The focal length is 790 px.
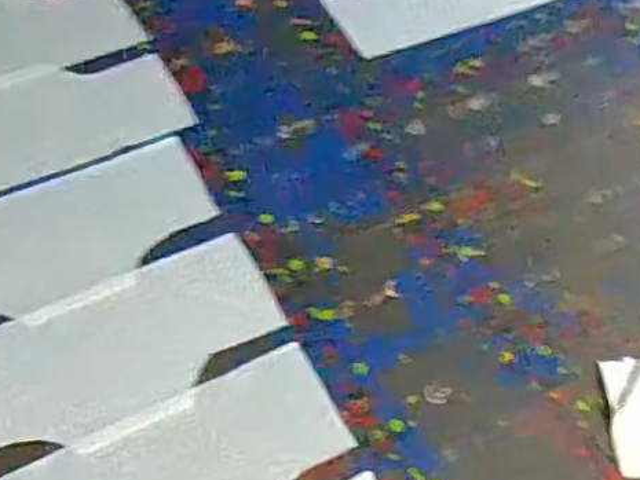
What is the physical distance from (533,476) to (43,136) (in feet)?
1.734

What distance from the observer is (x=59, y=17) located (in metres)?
0.855

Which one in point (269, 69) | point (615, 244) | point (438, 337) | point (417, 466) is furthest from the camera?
point (269, 69)

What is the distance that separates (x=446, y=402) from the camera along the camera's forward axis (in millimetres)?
622

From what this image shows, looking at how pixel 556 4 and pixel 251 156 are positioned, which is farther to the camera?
pixel 556 4

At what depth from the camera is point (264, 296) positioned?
668 mm

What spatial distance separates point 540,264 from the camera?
0.705m

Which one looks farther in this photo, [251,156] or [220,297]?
[251,156]

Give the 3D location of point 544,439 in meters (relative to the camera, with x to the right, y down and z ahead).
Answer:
(0.177, 0.157, 0.604)

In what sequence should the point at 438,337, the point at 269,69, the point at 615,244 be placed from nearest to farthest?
the point at 438,337, the point at 615,244, the point at 269,69

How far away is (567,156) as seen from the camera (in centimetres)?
78.6

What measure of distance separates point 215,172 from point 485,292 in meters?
0.274

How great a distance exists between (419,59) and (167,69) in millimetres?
257

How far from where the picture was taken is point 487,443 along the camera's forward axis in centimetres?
60.2

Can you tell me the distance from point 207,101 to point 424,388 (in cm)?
36.6

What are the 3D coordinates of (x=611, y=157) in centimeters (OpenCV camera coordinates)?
(29.1, -8.1, 79.0)

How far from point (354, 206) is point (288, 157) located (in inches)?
3.28

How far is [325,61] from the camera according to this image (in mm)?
835

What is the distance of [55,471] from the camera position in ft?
1.887

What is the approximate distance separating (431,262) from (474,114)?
0.189m

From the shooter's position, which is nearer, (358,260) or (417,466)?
(417,466)

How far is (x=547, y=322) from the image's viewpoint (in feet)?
2.202

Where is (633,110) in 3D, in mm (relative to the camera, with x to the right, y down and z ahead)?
(326, -132, 825)
